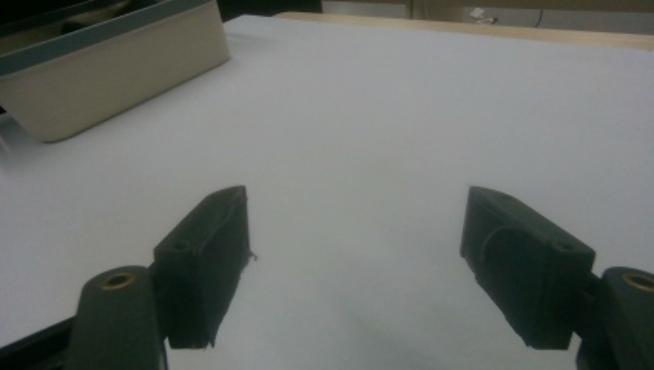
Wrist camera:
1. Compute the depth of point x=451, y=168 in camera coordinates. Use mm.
223 mm
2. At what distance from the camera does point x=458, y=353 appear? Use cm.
13.8 cm
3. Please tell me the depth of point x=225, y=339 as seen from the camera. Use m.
0.158 m
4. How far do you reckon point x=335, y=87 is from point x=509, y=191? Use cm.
20.2 cm
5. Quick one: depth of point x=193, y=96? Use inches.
15.1 in
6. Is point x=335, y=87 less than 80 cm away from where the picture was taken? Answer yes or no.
yes
